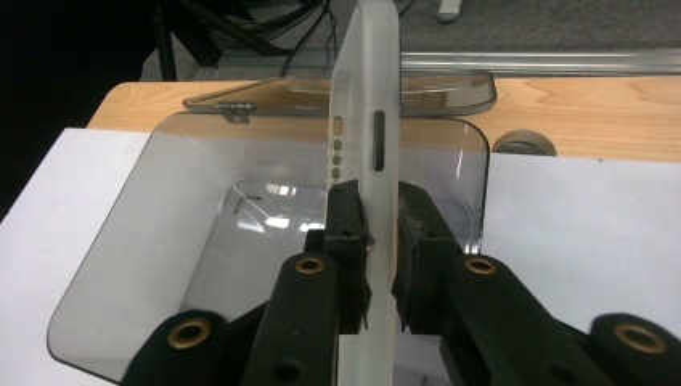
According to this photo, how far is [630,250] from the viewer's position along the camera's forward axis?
0.736ft

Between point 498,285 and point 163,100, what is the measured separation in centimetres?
49.0

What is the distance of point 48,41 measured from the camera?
96.0cm

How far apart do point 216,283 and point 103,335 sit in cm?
8.9

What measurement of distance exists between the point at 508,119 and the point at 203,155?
27.0 cm

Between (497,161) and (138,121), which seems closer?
(497,161)

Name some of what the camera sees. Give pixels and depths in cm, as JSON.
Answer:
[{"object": "translucent phone case", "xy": [370, 145], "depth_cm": 8.8}, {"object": "wooden strip", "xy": [580, 113], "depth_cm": 29.5}]

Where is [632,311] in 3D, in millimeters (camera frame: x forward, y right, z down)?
(211, 178, 72)

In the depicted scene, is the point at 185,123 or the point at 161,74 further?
the point at 161,74

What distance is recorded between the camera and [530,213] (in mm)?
251

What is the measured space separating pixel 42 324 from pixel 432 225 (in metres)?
0.403

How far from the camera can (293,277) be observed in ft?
0.225

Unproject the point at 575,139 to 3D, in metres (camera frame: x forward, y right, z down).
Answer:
(0.286, 0.196, -0.045)

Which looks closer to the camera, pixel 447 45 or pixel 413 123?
pixel 413 123

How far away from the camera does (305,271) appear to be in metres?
0.071

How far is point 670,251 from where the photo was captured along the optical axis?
0.218 meters

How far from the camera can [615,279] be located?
220 mm

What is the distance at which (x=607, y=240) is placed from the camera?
0.230m
